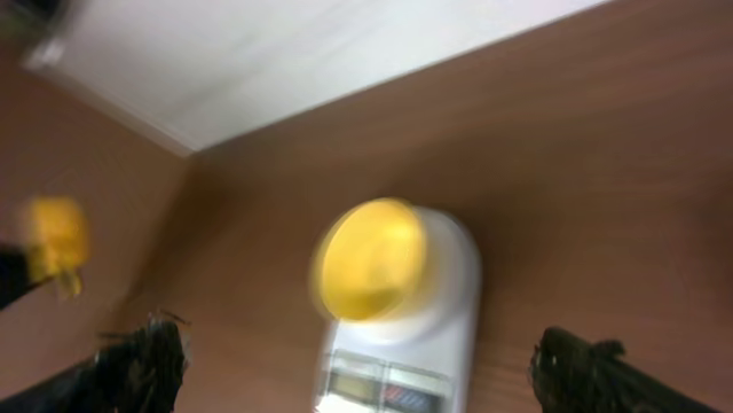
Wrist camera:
Prompt: Is the scale @ (395, 361) farther from the gripper's fingertips than 0.51 metres, taking the shortest straight path? True or false?
Response: false

Prompt: For the round pale-yellow plastic bowl @ (372, 250) to reach the location of the scale @ (395, 361), what distances along the camera's left/right, up/down and forward/back are needed? Use m. Round it.
Response: right by 0.02 metres, down by 0.10 metres, back by 0.05 metres

